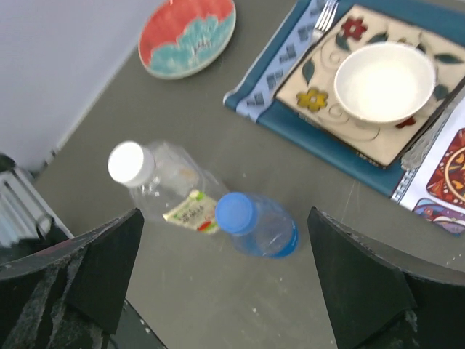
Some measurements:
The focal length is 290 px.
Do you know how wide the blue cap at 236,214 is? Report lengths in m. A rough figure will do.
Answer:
0.03 m
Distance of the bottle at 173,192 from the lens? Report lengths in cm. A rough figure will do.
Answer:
30 cm
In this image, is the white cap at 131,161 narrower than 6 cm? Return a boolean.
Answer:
True
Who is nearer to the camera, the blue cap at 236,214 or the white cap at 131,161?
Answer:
The blue cap
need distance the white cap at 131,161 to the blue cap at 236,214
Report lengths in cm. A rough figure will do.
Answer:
11 cm
